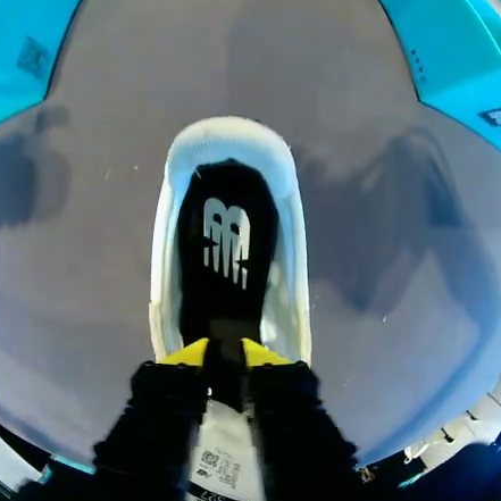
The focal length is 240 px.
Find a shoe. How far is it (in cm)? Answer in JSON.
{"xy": [228, 278], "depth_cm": 15.5}
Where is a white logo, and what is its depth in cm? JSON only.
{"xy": [226, 225], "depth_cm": 14.6}
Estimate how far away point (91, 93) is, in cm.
16.3
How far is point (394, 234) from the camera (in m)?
0.191
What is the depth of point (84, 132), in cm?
17.1
